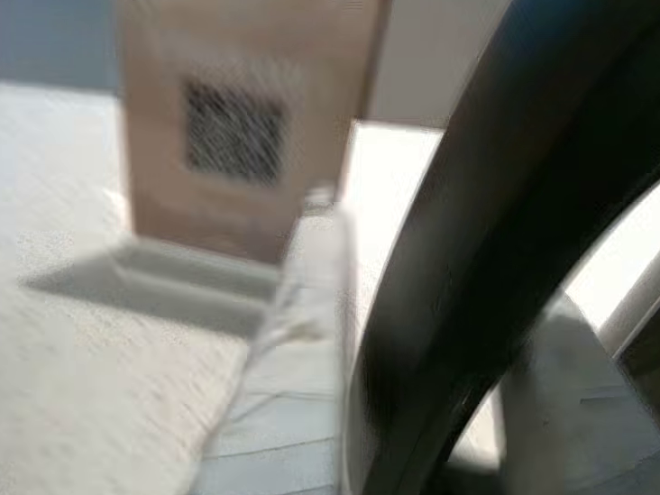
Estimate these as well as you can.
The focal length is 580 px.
(1) Report the depth value at the point at x=181, y=96. Roughly is fine.
Solution: 10 inches
(2) Need the closer of the point at x=70, y=71 and the point at x=123, y=348 to the camera.
Solution: The point at x=123, y=348
(3) depth from camera for the point at x=217, y=233
Roughly is fine.
Solution: 11 inches
(4) Is the point at x=175, y=462 nearer to the point the photo was taken from than the point at x=1, y=288? (Y/N)
Solution: Y
(5) Does the point at x=362, y=48 fall at a range of less than 5.1 inches from the camera? (Y/N)
Solution: N
